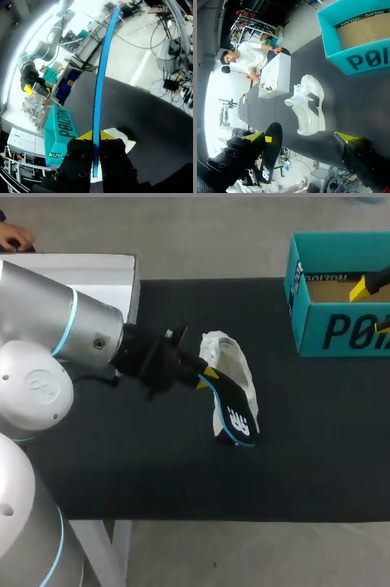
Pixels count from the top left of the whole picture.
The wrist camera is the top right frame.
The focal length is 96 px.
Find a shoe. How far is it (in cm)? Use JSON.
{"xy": [308, 104], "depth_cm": 38.4}
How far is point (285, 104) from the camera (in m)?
0.661
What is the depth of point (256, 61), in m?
1.325
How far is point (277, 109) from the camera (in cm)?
73.9
